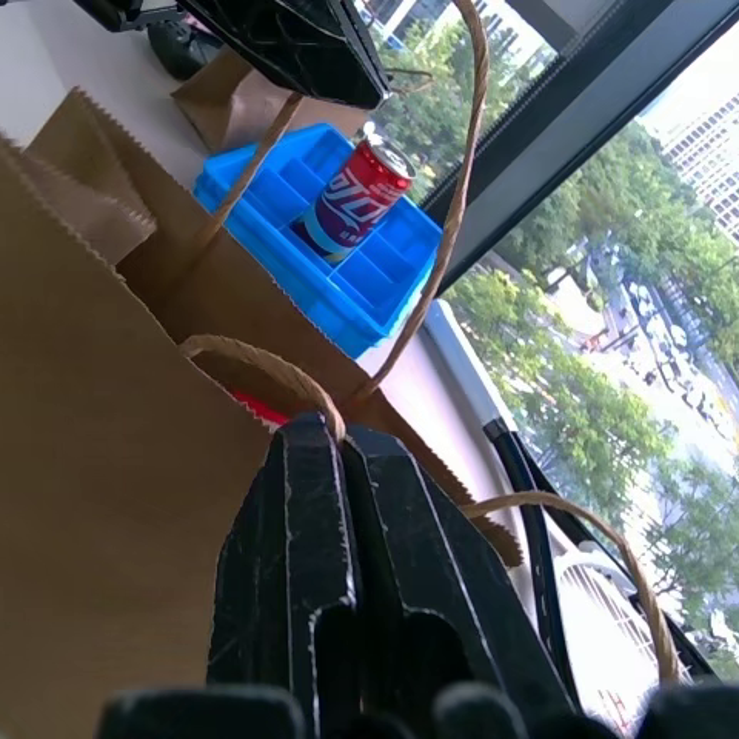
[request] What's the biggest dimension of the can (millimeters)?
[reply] around 101 millimeters
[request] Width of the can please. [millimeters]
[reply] around 50 millimeters
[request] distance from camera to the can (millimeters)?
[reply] around 479 millimeters
